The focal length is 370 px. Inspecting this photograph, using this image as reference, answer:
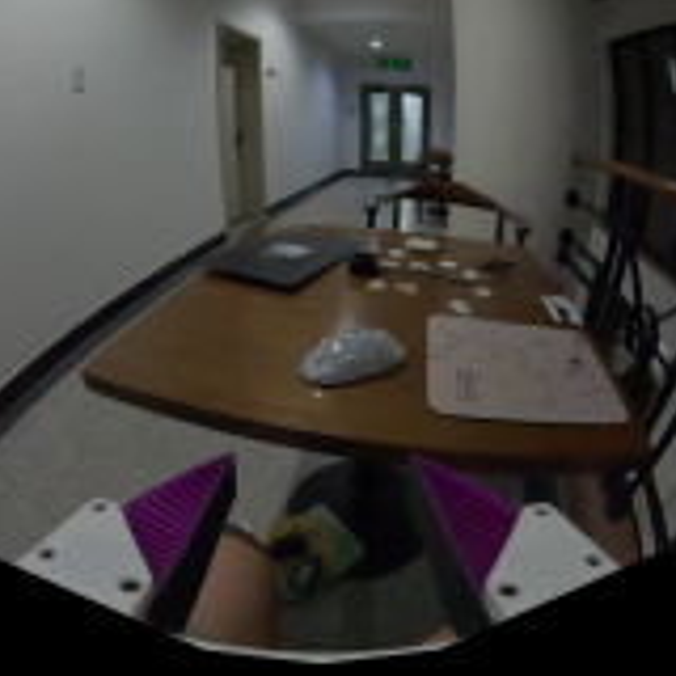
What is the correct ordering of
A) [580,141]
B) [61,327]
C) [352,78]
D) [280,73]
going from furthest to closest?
[352,78] > [280,73] > [61,327] > [580,141]

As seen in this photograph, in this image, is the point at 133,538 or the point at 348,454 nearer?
the point at 133,538

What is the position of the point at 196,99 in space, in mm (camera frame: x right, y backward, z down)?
(-1095, -2303, -1877)

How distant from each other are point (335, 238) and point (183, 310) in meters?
0.428

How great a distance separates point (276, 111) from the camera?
3.753 meters

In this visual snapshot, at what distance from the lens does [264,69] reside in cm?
314.4

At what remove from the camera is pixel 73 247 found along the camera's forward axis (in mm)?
1600

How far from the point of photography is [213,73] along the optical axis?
2.392m

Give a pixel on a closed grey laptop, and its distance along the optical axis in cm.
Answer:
(280,259), 71.4 cm

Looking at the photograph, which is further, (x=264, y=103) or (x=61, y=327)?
(x=264, y=103)

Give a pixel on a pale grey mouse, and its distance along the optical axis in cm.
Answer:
[352, 352], 41.6 cm

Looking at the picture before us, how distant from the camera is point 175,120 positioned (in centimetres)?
215.5

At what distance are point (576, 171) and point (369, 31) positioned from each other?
460.9cm

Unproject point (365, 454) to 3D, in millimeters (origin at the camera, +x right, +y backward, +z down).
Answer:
(27, -341, 111)

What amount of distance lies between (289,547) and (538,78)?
2061 mm

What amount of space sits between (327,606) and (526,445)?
783 millimetres

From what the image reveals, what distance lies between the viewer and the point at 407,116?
234.53 inches

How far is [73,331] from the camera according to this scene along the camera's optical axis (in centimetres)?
170.2

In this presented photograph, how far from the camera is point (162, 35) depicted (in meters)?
1.641

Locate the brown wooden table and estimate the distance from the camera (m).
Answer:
(230,373), 0.418 m
